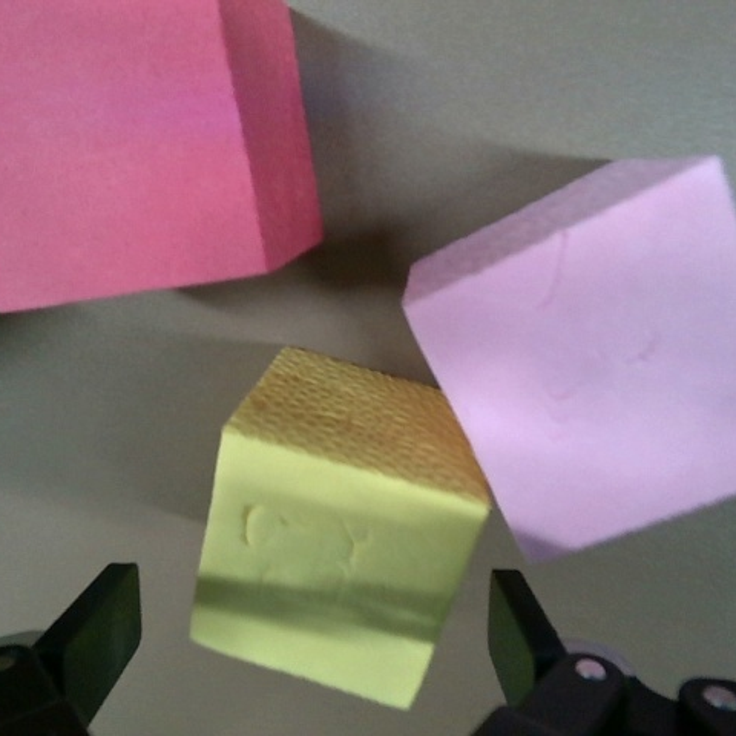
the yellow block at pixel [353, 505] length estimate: 3 inches
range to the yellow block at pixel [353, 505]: 5 inches
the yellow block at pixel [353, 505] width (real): 2 inches
